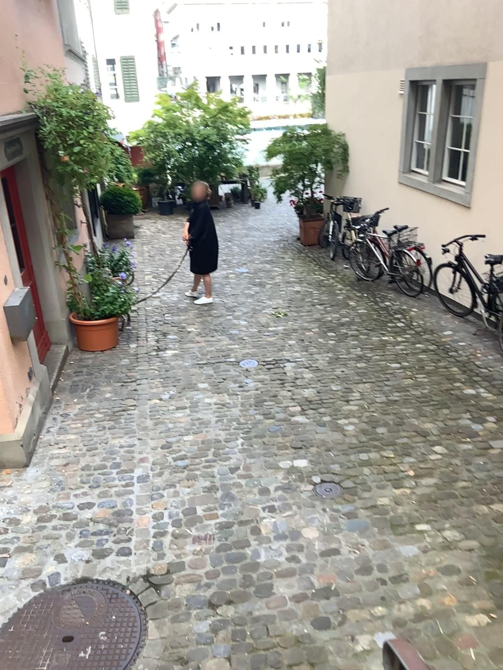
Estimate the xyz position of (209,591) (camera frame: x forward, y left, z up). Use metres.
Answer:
(2.88, 0.21, -1.36)

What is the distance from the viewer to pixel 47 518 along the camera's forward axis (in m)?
3.42

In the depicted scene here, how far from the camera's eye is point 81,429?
4.38 metres

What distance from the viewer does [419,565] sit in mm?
2961

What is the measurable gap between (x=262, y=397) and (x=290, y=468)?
1.08 meters

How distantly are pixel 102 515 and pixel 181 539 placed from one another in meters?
0.55

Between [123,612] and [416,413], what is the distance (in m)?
2.71

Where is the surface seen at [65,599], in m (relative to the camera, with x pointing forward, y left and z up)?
(2.87, 0.95, -1.40)

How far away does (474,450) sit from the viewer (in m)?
3.95

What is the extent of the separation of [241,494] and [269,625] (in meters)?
1.00

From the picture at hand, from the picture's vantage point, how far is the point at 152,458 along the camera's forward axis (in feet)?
13.1

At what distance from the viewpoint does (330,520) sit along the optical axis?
3324 mm

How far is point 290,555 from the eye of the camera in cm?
308

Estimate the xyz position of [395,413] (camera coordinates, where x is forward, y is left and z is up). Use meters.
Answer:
(4.51, -1.17, -0.69)

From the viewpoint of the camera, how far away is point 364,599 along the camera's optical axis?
2762mm

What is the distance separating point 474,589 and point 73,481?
251 cm

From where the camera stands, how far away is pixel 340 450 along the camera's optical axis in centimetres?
403
